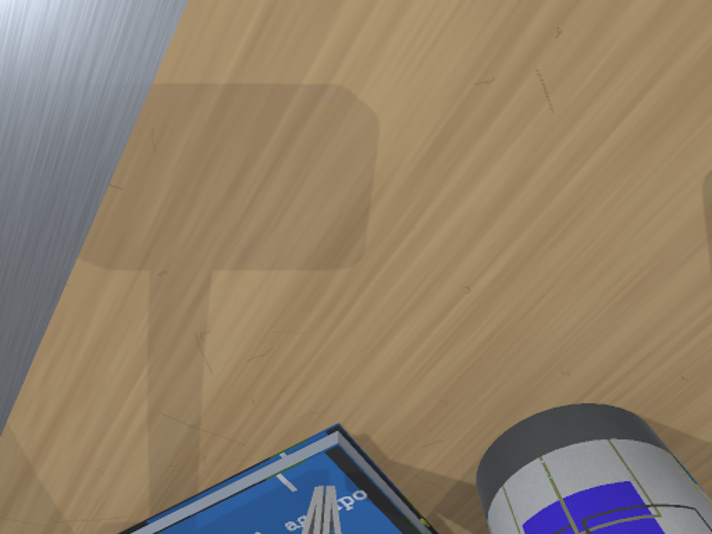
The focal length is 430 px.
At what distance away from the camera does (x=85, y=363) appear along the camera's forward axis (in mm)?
133

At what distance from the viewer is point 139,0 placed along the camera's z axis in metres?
0.092

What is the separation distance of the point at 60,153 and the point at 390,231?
84mm

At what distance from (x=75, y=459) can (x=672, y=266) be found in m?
0.199

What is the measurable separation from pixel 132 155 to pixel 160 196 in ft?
0.038

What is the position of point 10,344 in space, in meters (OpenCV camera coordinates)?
(-0.103, 0.023, 0.130)

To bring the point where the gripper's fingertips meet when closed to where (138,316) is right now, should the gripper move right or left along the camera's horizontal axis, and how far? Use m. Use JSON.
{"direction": "left", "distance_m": 0.054}

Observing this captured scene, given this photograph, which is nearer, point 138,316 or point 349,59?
point 349,59

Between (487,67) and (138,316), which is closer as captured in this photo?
(487,67)

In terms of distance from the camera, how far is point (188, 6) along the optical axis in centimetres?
9.3

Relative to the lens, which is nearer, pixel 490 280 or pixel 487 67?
pixel 487 67

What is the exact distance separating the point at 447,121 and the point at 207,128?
0.187 feet

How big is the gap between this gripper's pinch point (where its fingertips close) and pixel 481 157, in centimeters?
10.8

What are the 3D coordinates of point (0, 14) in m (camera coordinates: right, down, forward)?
(-0.076, -0.054, 0.093)

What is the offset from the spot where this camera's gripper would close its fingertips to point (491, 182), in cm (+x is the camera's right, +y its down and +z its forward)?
(4.4, -9.1, -2.3)

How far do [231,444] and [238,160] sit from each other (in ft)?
0.319

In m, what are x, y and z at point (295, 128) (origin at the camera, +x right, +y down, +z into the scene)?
(-0.014, -0.033, 0.104)

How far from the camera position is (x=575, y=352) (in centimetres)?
13.4

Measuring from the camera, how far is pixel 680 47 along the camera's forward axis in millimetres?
98

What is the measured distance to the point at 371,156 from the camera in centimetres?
10.7

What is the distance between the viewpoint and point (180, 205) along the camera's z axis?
112mm

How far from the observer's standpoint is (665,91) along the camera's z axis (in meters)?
0.102

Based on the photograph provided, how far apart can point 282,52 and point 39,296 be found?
0.096m

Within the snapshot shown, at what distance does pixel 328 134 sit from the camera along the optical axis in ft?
0.343
